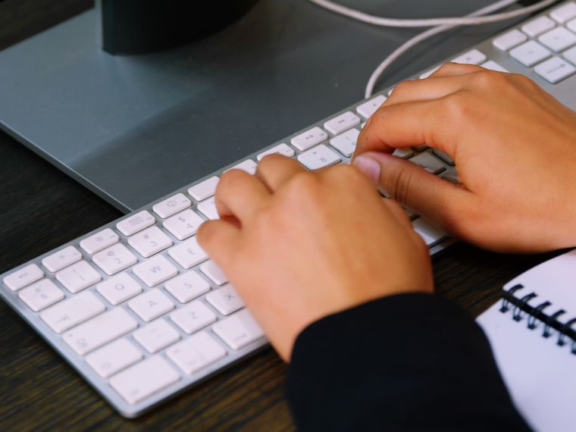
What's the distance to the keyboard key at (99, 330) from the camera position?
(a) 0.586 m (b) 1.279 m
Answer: (a) 0.586 m
